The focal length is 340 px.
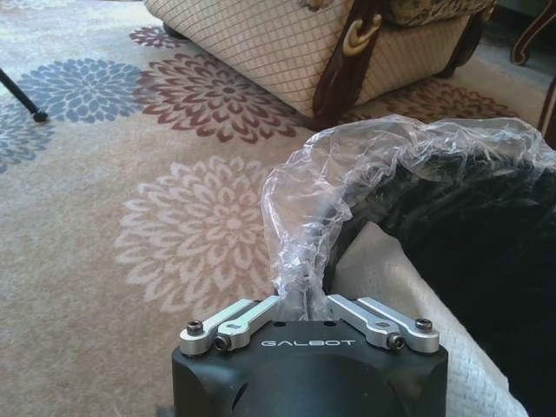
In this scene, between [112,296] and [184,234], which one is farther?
[184,234]

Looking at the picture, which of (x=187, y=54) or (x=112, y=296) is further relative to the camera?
(x=187, y=54)

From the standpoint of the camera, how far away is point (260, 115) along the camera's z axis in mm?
1038

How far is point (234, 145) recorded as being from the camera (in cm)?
91.3

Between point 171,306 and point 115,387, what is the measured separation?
13.9 centimetres

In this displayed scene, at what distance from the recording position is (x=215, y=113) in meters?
1.008

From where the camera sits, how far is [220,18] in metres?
1.039

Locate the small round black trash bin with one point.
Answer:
(469, 226)

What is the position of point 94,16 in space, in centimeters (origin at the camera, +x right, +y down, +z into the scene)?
(-76.5, -80.9, 139.5)

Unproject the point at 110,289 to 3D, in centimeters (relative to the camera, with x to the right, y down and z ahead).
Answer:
(-28.5, 13.0, 57.3)

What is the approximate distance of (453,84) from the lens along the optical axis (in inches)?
56.94

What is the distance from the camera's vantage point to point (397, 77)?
114.8cm

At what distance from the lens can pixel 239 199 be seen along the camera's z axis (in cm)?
77.2

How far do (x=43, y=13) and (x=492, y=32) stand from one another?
8.055ft

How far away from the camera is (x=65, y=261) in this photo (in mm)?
595

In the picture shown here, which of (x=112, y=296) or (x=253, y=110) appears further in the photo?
(x=253, y=110)

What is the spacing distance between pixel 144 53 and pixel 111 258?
91.3cm

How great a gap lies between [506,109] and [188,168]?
1287 mm
